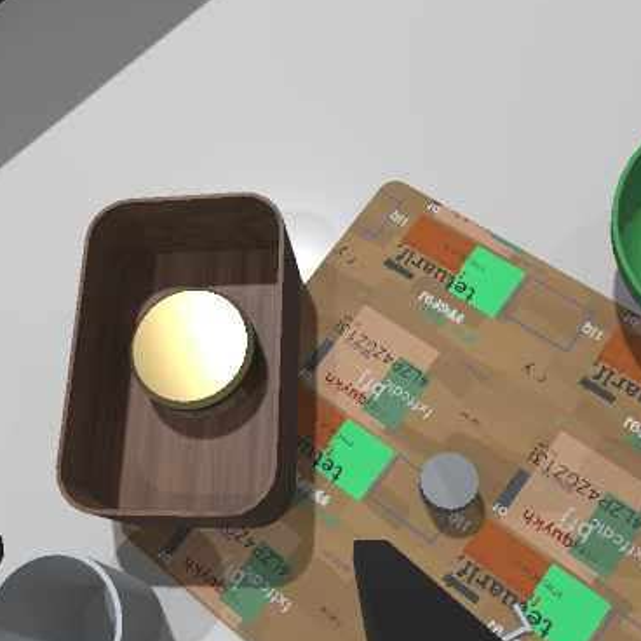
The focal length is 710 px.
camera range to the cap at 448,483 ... 16.4 inches
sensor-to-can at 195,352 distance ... 18.0 inches
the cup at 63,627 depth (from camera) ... 16.4 inches
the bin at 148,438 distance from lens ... 18.8 inches
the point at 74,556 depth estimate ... 14.1 inches
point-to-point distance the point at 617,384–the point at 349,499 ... 7.3 inches
